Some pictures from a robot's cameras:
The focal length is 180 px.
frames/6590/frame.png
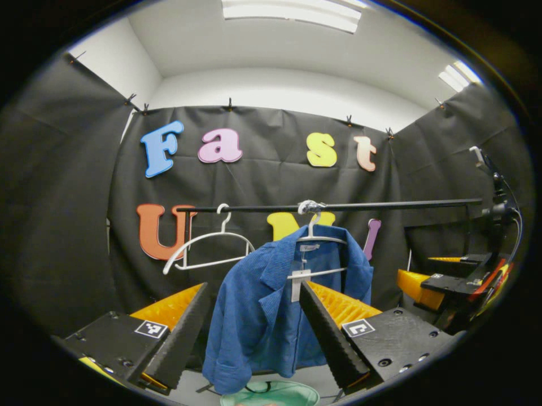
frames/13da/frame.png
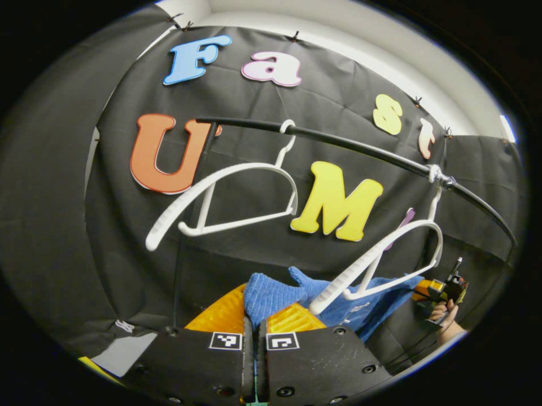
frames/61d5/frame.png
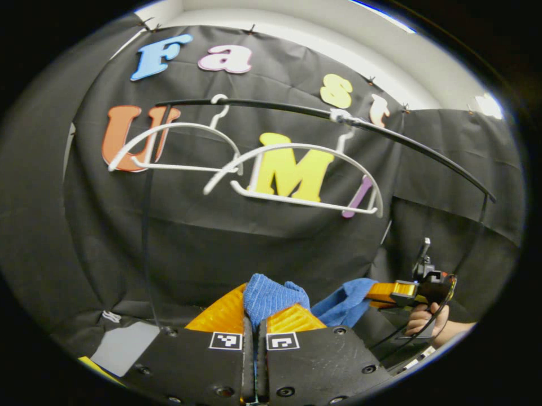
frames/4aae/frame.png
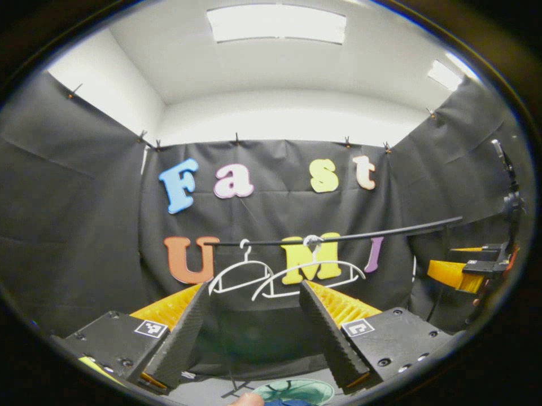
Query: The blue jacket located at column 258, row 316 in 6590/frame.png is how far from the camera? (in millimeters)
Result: roughly 293 millimetres
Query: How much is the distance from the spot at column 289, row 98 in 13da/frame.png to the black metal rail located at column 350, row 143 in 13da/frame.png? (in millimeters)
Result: roughly 432 millimetres
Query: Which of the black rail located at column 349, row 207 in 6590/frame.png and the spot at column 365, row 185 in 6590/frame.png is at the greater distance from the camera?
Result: the spot at column 365, row 185 in 6590/frame.png
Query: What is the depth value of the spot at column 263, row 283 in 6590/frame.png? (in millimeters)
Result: roughly 312 millimetres
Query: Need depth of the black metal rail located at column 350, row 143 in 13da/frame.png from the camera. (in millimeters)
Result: roughly 222 millimetres
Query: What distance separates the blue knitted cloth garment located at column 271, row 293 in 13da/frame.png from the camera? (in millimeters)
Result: roughly 110 millimetres
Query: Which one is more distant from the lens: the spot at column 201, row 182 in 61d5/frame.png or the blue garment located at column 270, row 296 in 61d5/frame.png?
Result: the spot at column 201, row 182 in 61d5/frame.png
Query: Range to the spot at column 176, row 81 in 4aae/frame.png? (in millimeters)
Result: roughly 1648 millimetres
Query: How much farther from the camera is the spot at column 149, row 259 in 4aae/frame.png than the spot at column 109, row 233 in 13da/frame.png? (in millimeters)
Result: 284 millimetres
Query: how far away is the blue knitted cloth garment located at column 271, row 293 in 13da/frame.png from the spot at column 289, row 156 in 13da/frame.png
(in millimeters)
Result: roughly 509 millimetres
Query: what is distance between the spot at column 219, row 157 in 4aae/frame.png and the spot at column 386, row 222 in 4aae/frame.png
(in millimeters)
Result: roughly 1142 millimetres
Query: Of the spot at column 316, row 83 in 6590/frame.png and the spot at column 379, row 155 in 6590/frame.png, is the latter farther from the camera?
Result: no
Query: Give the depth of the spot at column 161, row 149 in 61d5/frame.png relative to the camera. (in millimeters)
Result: roughly 514 millimetres
